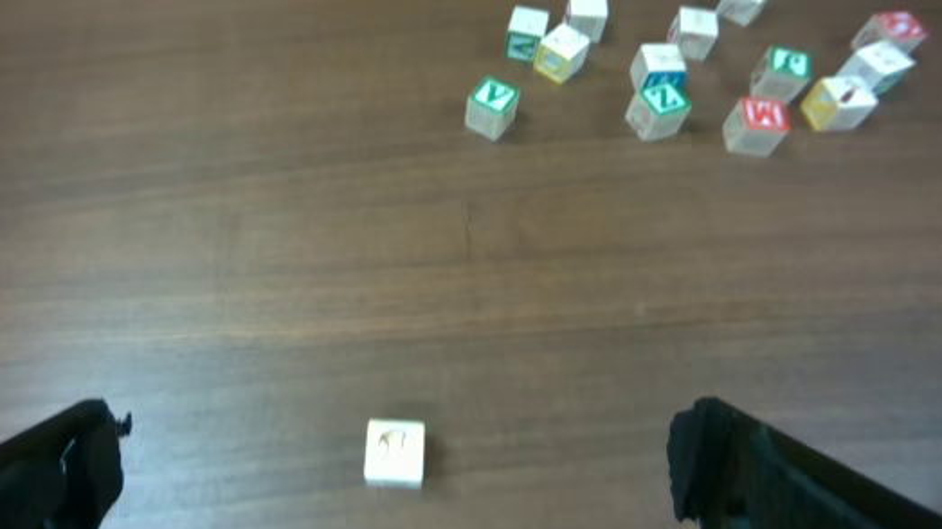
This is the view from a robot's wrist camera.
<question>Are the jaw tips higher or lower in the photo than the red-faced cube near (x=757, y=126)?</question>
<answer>Lower.</answer>
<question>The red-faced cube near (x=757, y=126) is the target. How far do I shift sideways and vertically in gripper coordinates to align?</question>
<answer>Right 25.5 centimetres, down 4.9 centimetres.</answer>
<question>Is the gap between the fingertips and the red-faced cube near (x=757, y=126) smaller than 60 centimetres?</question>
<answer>Yep.</answer>
